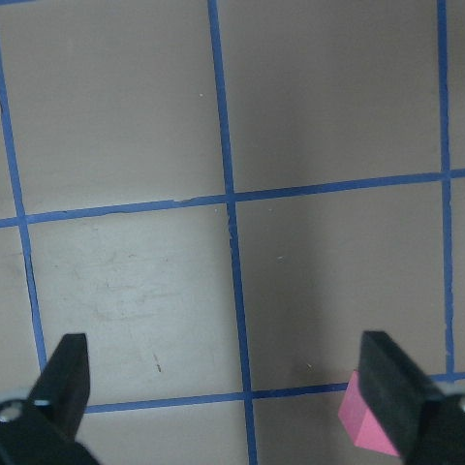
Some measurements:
Fingertips to the pink cube located at (360,423): how far? Answer: 15.9 inches
